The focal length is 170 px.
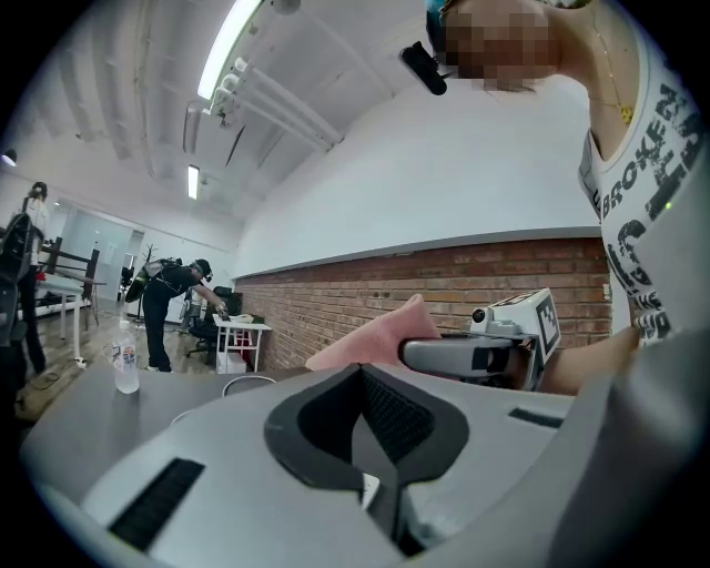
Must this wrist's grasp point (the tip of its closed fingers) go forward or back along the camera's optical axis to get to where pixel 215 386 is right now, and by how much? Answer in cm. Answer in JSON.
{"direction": "forward", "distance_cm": 32.4}

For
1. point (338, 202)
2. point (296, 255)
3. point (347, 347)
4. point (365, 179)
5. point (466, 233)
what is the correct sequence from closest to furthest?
point (347, 347) → point (466, 233) → point (365, 179) → point (338, 202) → point (296, 255)

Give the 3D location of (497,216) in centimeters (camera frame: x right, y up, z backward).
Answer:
(55.8, 25.9, -51.8)

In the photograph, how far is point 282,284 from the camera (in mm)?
1857

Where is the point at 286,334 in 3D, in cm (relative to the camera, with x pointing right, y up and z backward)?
(-69.0, -52.2, -157.7)

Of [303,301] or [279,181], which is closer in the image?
[303,301]

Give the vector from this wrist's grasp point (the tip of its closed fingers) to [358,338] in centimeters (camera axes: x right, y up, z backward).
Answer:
(-0.5, 0.7, -2.3)

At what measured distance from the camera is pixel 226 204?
3.391 m

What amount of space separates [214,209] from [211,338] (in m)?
3.425

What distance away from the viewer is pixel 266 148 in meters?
1.959

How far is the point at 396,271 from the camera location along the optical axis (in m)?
0.931

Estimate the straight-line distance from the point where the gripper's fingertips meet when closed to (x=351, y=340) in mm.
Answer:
27

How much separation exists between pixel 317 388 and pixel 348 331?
1.033 metres

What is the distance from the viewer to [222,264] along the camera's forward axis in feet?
11.933

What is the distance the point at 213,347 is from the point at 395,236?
3086 millimetres

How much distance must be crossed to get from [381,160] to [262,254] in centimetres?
199.1

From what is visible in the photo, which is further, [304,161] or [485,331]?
[304,161]

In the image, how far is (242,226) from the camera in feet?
12.953

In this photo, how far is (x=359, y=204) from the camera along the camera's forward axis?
1.059 m

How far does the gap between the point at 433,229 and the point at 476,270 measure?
0.884ft

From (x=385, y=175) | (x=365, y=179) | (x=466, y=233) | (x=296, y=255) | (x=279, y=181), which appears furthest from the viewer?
(x=279, y=181)

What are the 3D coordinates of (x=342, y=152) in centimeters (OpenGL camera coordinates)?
(-13.1, 128.8, -141.1)

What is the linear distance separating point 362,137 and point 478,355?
5.943 ft

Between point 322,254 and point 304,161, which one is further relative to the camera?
point 304,161

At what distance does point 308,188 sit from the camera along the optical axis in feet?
5.515

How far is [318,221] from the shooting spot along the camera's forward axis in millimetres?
1359

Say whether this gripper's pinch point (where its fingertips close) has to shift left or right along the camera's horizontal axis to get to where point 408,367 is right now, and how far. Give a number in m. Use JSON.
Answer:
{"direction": "right", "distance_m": 0.035}
